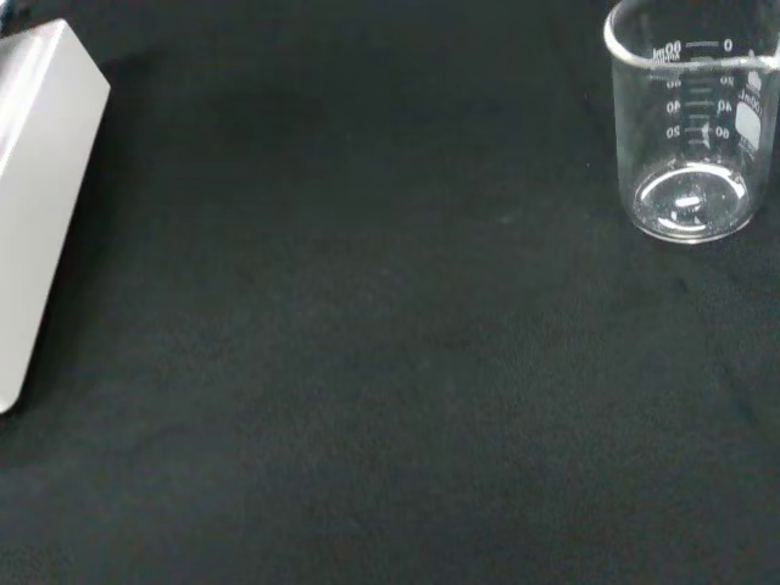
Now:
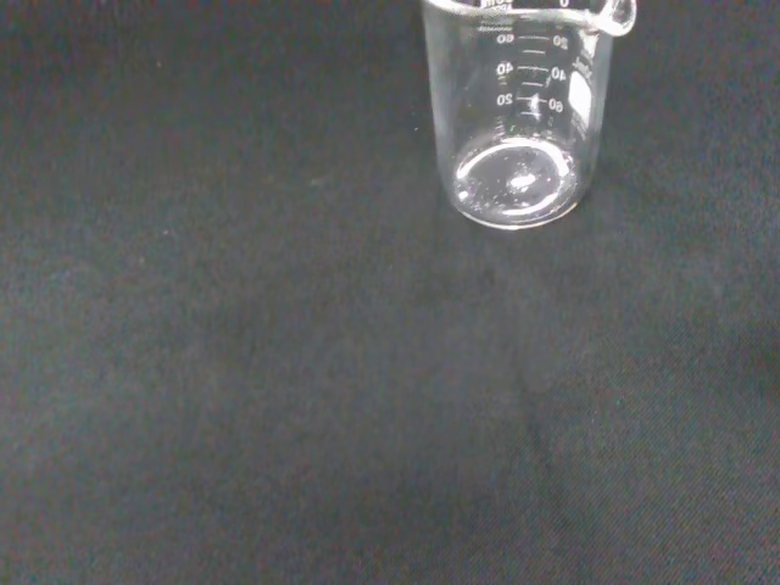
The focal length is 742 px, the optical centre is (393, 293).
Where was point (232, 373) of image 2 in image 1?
[465, 381]
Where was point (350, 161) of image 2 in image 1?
[533, 198]
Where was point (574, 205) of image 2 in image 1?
[749, 218]
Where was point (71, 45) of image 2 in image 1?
[272, 127]
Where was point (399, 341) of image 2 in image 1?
[607, 345]
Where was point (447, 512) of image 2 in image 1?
[681, 482]
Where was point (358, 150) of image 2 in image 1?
[538, 188]
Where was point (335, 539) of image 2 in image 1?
[584, 509]
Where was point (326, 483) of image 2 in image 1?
[566, 464]
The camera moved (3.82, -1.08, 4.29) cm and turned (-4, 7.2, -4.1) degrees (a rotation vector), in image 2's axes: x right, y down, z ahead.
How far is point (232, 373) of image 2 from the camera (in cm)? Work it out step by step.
In image 1: (465, 381)
Lens distortion: small
Without the rotation = (465, 381) rotated by (4, -7.2, 4.1) degrees = (367, 330)
Shift in x = 367 - 232 = 135 px
Pixels from centre = 367 - 393 = -26 px
Depth = (focal length * move right - pixels from centre * move ahead) / shift = (742 * 3.82 - (-26) * 4.29) / 135 = (2834.44 - (-111.54)) / 135 = 2945.98 / 135 = 21.8 cm
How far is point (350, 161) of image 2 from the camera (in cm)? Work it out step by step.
In image 1: (533, 198)
Lens distortion: small
Without the rotation = (533, 198) rotated by (4, -7.2, 4.1) degrees = (447, 154)
Shift in x = 447 - 350 = 97 px
Pixels from centre = 447 - 393 = 54 px
Depth = (focal length * move right - pixels from centre * move ahead) / shift = (742 * 3.82 - 54 * 4.29) / 97 = (2834.44 - 231.66) / 97 = 2602.78 / 97 = 26.8 cm
